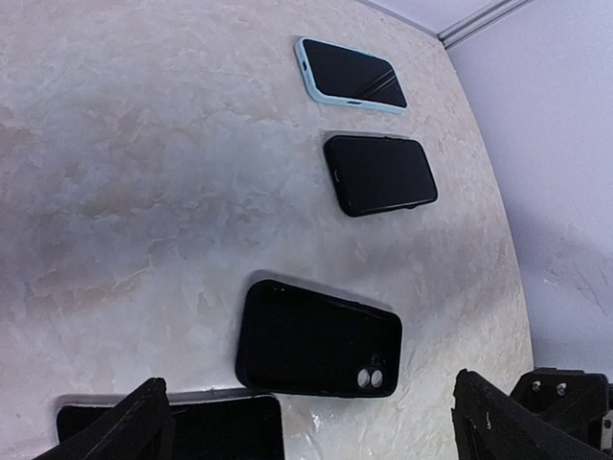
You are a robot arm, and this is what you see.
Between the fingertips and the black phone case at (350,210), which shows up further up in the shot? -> the black phone case at (350,210)
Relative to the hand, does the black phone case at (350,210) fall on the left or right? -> right
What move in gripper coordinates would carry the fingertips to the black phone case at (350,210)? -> 0.036 m to the right / 0.024 m down / 0.204 m forward
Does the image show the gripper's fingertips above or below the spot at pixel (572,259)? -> below
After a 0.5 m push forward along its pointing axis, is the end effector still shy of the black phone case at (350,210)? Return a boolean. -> false
